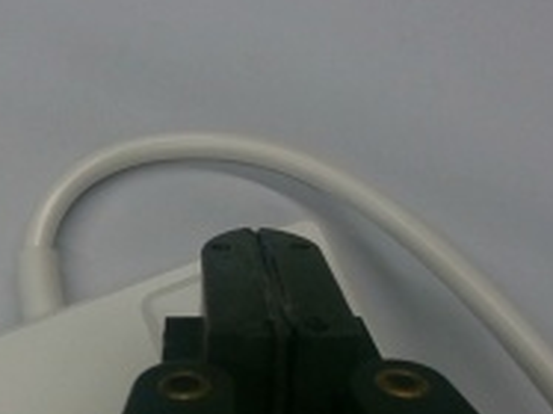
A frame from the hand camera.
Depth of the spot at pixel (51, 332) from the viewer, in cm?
around 12.4 centimetres
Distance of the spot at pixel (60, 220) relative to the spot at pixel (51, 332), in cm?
around 3.9 centimetres
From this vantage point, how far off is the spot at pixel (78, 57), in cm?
around 18.0 centimetres
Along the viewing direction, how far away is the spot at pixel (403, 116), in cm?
around 18.2 centimetres
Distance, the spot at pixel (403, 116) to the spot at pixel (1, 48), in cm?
around 11.5 centimetres
